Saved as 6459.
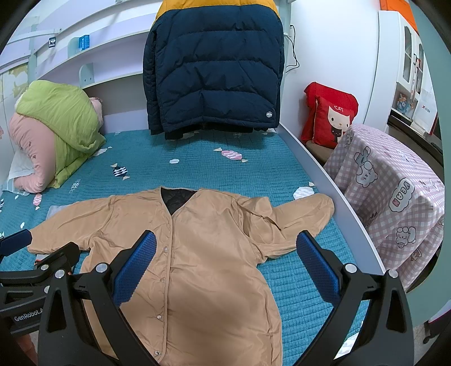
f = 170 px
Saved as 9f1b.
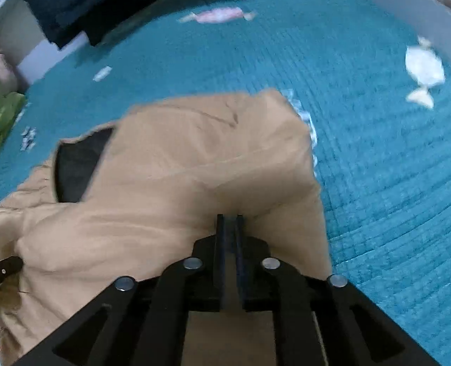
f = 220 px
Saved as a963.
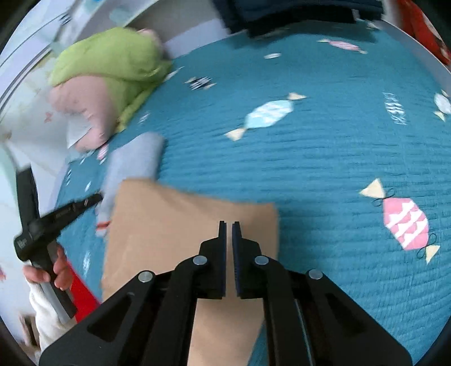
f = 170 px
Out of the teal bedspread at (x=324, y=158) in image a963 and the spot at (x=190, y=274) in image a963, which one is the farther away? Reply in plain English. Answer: Farther: the teal bedspread at (x=324, y=158) in image a963
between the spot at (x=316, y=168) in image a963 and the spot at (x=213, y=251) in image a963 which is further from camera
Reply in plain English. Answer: the spot at (x=316, y=168) in image a963
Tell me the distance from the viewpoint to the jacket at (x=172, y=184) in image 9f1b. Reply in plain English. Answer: 13.7 centimetres, roughly.
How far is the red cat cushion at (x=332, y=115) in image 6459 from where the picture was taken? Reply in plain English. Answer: Close to 94.6 centimetres.
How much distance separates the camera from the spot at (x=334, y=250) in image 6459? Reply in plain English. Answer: I'd estimate 38.3 centimetres.
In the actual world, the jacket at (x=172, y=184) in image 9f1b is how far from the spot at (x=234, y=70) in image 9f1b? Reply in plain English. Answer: I'd say 16.4 centimetres.
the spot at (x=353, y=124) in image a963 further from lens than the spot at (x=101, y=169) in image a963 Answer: No.
